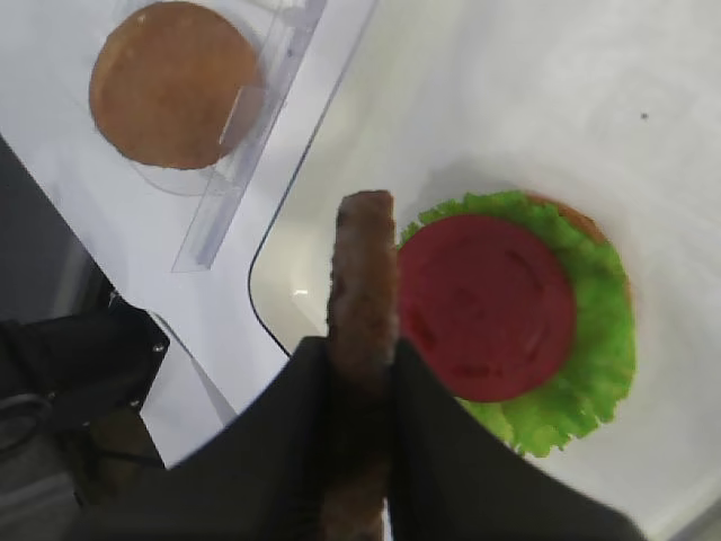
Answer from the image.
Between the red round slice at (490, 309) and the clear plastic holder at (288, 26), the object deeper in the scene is the clear plastic holder.
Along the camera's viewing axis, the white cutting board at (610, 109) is 23 cm out.
